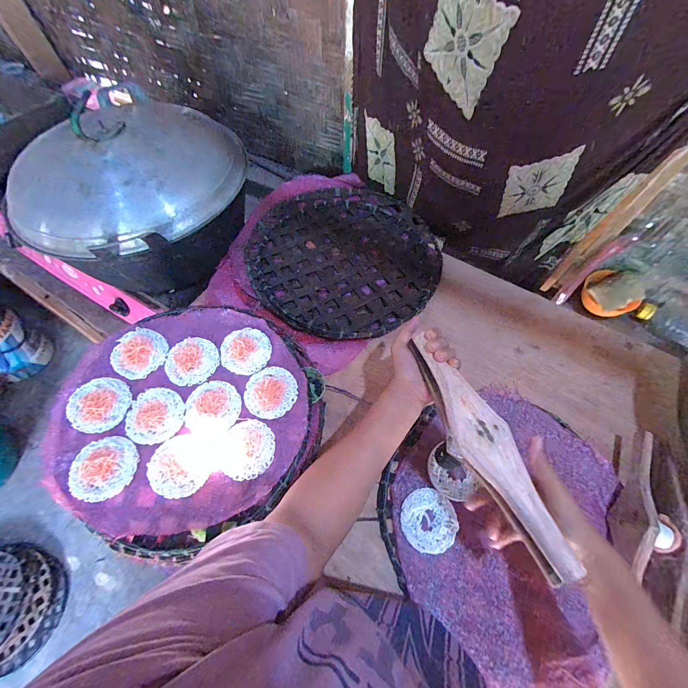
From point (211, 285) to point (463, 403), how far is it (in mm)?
520

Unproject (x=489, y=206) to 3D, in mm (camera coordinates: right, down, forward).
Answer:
(290, -274, 639)

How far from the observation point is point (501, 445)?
14.05 inches

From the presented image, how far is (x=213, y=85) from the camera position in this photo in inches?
36.66

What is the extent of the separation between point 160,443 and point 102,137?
56.3 cm

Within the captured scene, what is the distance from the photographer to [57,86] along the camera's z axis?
120.5 cm

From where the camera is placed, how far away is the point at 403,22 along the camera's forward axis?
0.492 m

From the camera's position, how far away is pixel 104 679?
0.153 meters

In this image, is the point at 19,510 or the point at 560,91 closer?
the point at 560,91

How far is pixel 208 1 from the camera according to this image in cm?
76.8

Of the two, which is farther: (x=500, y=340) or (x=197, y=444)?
(x=500, y=340)

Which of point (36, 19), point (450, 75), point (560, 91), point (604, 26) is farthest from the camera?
point (36, 19)

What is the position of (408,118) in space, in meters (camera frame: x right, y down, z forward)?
(0.120, -0.419, 0.598)

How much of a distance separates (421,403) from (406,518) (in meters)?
0.173

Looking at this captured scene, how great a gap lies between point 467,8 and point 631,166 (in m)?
0.324

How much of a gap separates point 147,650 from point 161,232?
0.558 meters

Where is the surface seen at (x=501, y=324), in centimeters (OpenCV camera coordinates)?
(32.1, -4.0, 65.3)

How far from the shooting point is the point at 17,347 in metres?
1.468

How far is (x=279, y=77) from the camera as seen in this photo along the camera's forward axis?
831 mm

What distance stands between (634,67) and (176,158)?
68.4 cm

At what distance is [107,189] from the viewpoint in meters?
0.563

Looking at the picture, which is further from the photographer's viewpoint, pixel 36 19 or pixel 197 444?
pixel 36 19

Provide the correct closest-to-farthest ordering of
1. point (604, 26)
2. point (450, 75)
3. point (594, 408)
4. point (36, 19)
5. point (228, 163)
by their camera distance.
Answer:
point (604, 26)
point (450, 75)
point (594, 408)
point (228, 163)
point (36, 19)
